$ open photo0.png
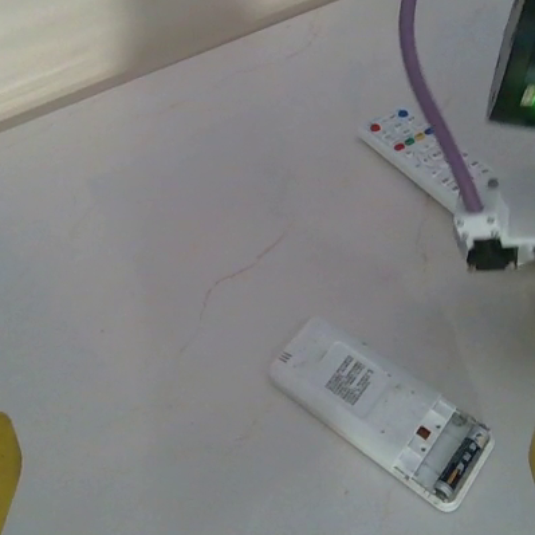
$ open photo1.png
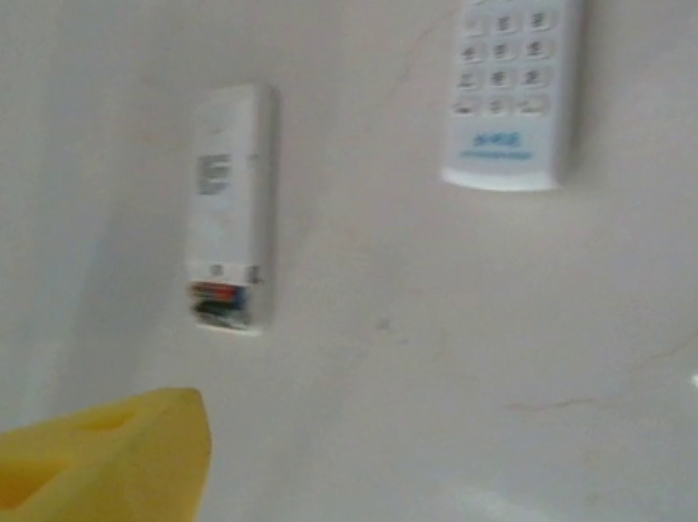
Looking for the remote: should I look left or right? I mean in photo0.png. right
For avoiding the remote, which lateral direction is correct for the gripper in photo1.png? right
